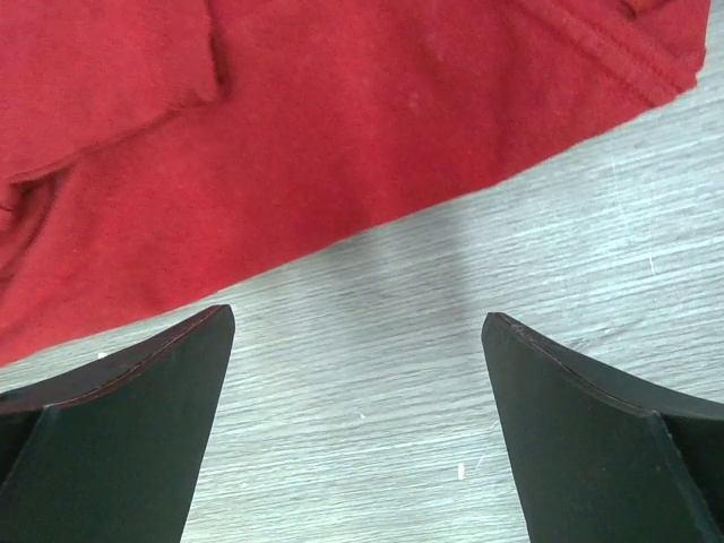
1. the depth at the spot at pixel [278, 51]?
17.9 cm
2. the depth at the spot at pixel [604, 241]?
17.9 cm
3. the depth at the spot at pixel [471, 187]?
17.9 cm
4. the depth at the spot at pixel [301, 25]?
17.6 cm
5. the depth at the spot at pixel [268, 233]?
19.4 cm
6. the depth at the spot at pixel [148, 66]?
18.4 cm
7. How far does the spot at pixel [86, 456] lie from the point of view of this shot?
7.3 cm
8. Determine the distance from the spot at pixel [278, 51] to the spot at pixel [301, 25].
1.3 cm
